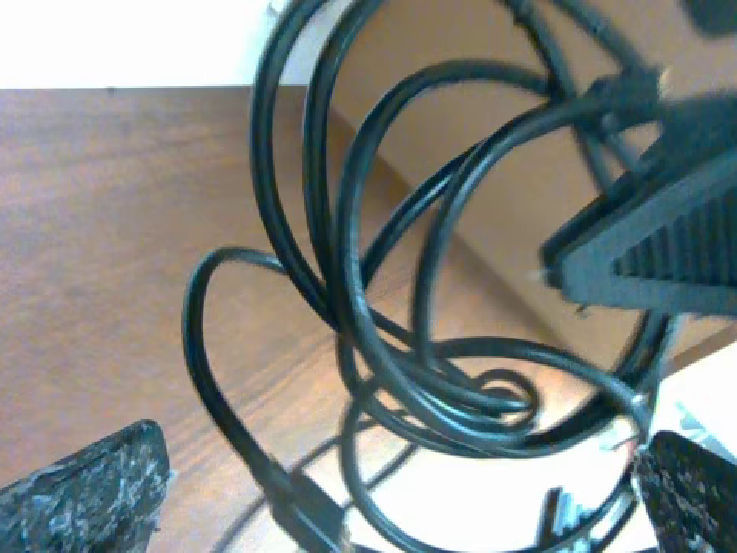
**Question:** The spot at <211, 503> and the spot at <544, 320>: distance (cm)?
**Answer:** 70.5 cm.

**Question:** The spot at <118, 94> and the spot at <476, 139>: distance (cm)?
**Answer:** 55.4 cm.

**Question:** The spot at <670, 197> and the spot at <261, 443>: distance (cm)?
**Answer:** 39.5 cm.

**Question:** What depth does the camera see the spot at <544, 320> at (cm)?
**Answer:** 92.0 cm.

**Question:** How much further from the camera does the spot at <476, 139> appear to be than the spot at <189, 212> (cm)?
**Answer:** 30.2 cm.

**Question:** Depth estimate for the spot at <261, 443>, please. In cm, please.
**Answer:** 44.2 cm.

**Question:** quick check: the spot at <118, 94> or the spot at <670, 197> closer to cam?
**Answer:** The spot at <670, 197>.

